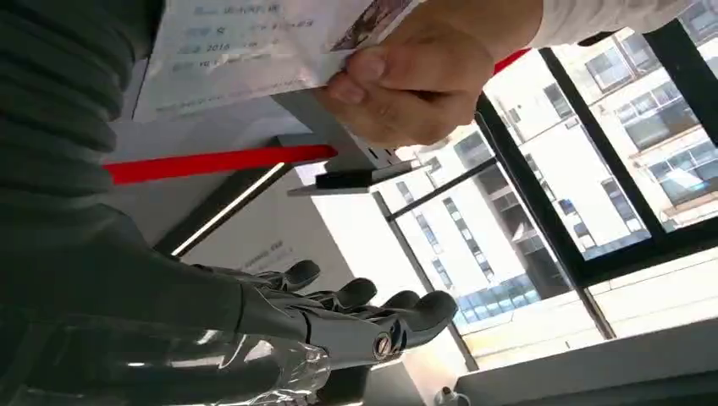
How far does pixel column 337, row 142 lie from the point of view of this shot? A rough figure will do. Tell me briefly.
1.1 m from the camera.
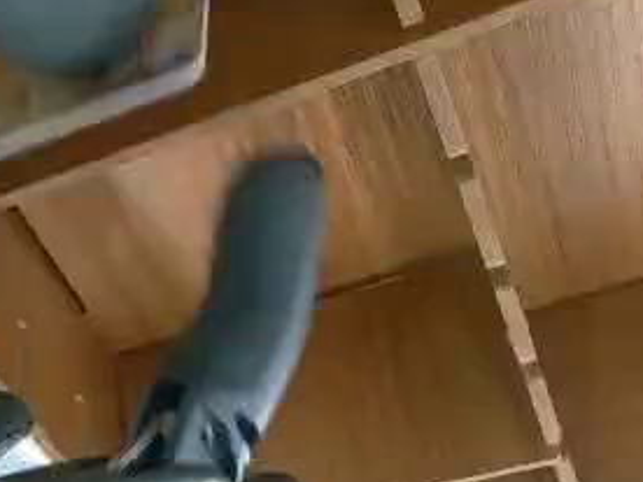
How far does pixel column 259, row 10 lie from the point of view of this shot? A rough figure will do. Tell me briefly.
0.2 m from the camera.
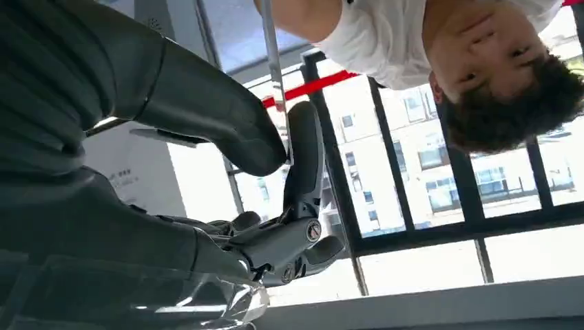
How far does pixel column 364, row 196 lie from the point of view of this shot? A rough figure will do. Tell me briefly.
2.8 m from the camera.
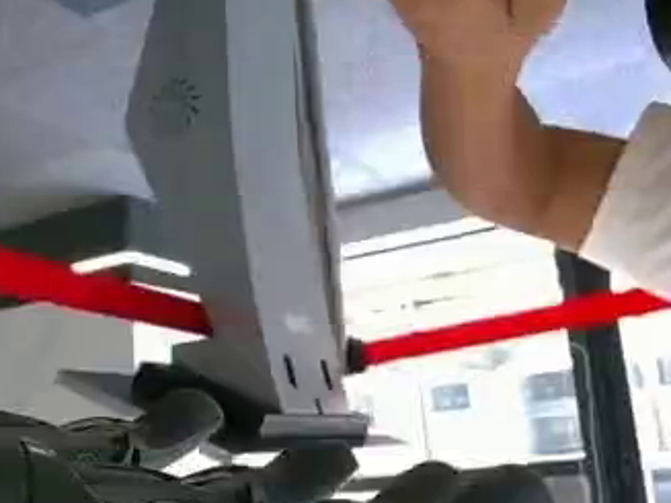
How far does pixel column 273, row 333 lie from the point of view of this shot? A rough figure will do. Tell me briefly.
1.1 m from the camera.
